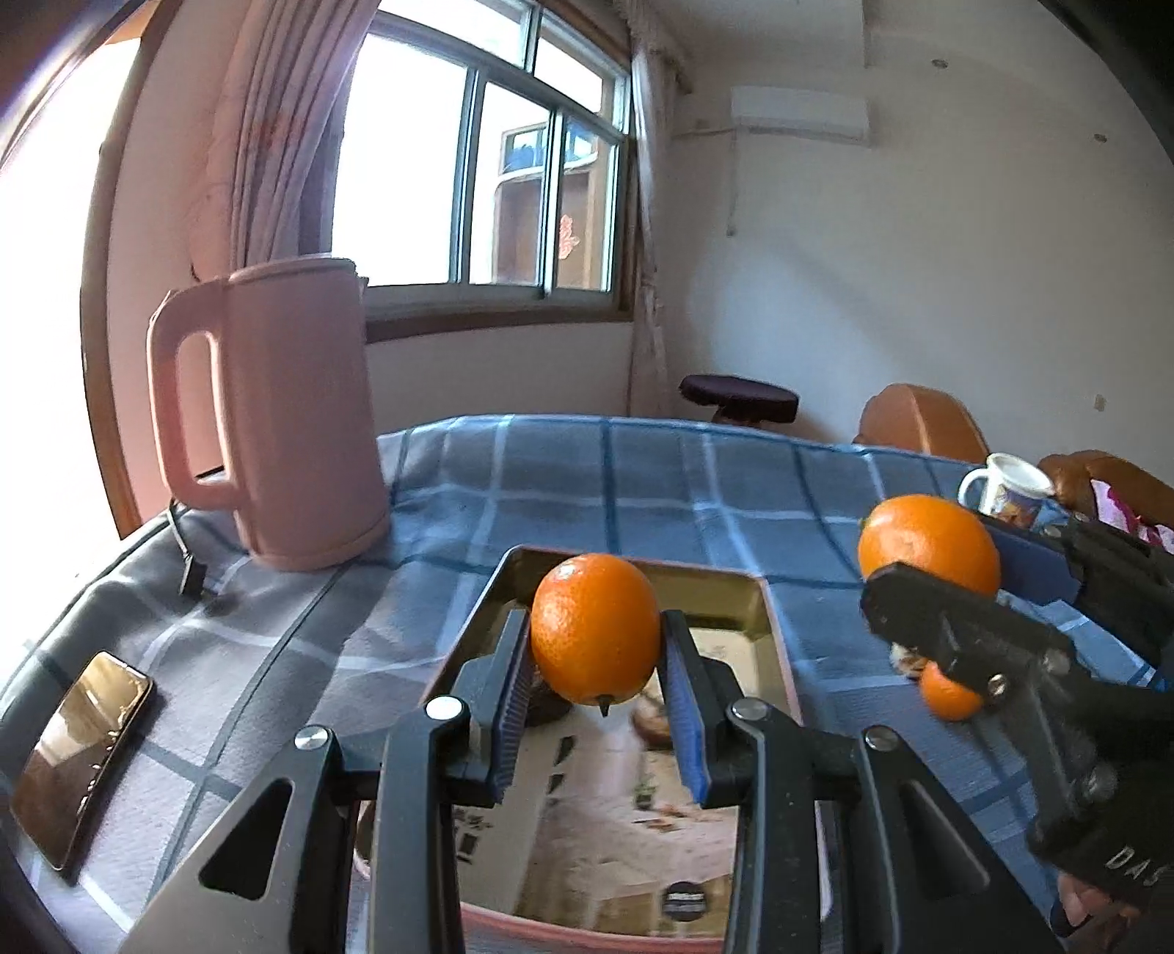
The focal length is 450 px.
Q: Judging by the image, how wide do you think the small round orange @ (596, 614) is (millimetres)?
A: 32 millimetres.
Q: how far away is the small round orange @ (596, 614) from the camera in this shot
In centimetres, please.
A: 10.2 centimetres.
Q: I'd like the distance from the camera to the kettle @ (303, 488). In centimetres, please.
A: 28.1 centimetres.
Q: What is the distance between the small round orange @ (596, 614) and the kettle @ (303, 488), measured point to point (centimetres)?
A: 27.9 centimetres.
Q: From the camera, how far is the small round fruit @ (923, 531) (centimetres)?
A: 8.3 centimetres.
